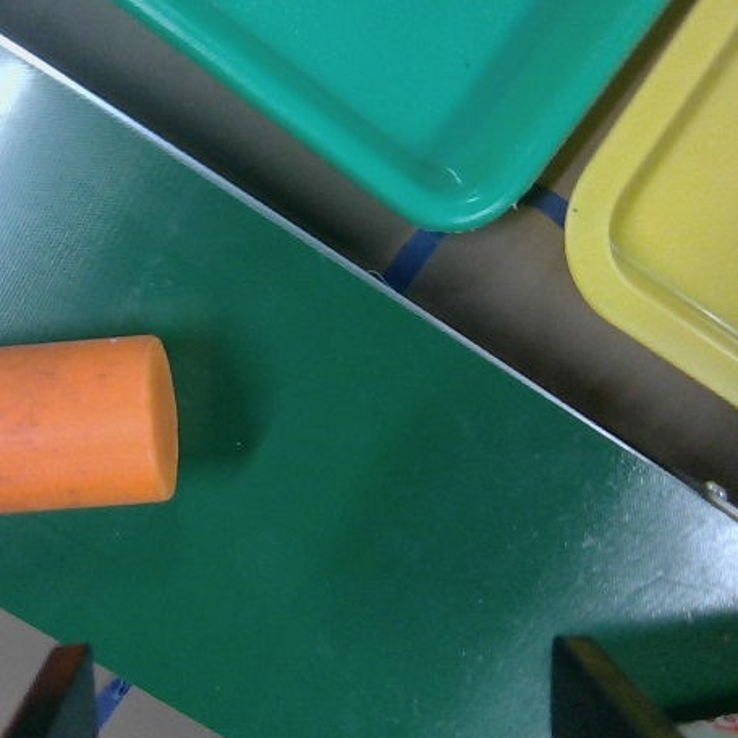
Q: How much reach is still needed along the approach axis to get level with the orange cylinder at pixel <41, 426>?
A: Roughly 2.6 centimetres
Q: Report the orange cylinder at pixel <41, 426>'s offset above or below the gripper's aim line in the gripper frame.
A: Up 4.5 centimetres
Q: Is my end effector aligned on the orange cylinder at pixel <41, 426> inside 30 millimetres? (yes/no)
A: No
